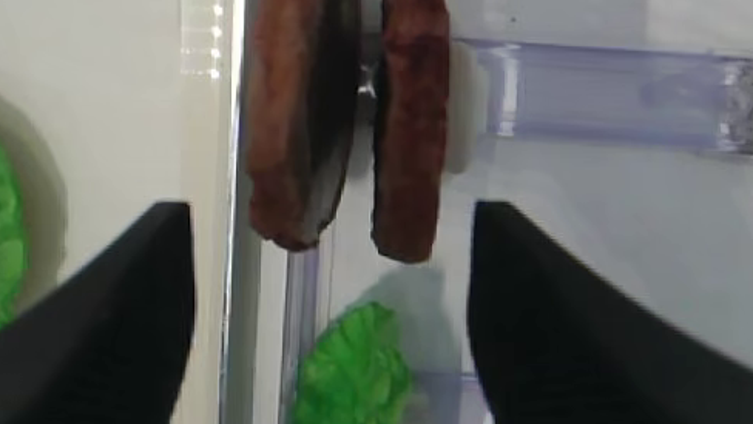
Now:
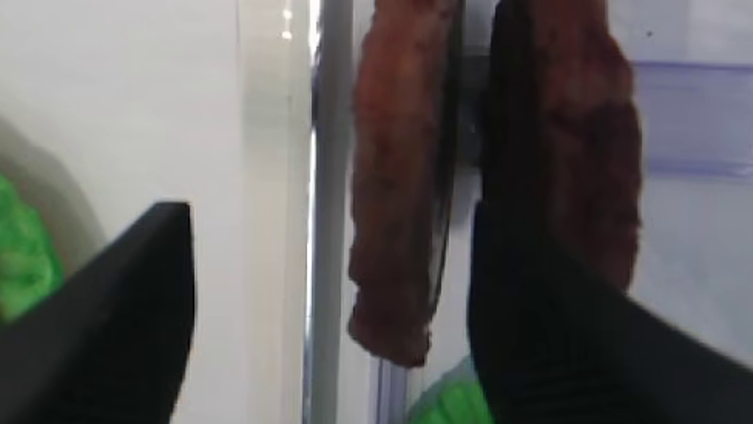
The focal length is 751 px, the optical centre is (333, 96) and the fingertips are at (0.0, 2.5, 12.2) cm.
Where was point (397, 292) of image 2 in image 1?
[278, 179]
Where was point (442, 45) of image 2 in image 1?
out of view
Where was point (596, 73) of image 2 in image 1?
[421, 14]
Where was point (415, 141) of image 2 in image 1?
[291, 63]
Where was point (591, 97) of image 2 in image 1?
[415, 30]
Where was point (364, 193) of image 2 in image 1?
[255, 102]
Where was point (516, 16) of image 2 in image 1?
out of view
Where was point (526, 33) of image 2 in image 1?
out of view
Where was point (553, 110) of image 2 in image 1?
[389, 41]
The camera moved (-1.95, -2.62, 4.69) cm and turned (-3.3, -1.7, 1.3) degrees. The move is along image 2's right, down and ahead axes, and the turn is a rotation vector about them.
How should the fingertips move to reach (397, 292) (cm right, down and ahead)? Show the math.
Same point in image 1: (278, 179)
Lens distortion: small
Without the rotation = (278, 179) rotated by (3.3, 1.7, -1.3) degrees = (302, 136)
Disparity in y = 136 - 292 = -156 px
Pixels from centre = 136 - 96 = 40 px
Depth = (focal length × move down - pixels from centre × move ahead) / disparity = (751 × (-2.62) - 40 × 4.69) / (-156) = (-1967.62 - 187.6) / (-156) = -2155.22 / (-156) = 13.8 cm
Right of the camera = (x - centre x) × depth / focal length = (397 - 333) × 13.8 / 751 = 1.2 cm
Down from the camera = (y - centre y) × depth / focal length = (292 - 96) × 13.8 / 751 = 3.6 cm
From the fingertips = (right, down, depth) - fingertips = (1.2, 3.6, 13.8) - (0.0, 2.5, 12.2) = (1.2, 1.1, 1.6) cm
Between the fingers? maybe
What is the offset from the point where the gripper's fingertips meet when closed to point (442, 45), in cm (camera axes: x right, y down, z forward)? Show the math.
Same point in image 1: out of view, so can't triangulate
Estimated depth ≈ 14.2 cm
Right of the camera = (x - centre x) × depth / focal length = (442 - 333) × 14.2 / 751 = 2.1 cm
Down from the camera = (y - centre y) × depth / focal length = (45 - 96) × 14.2 / 751 = -1.0 cm
From the fingertips = (right, down, depth) - fingertips = (2.1, -1.0, 14.2) - (0.0, 2.5, 12.2) = (2.1, -3.5, 2.0) cm
Between the fingers? no
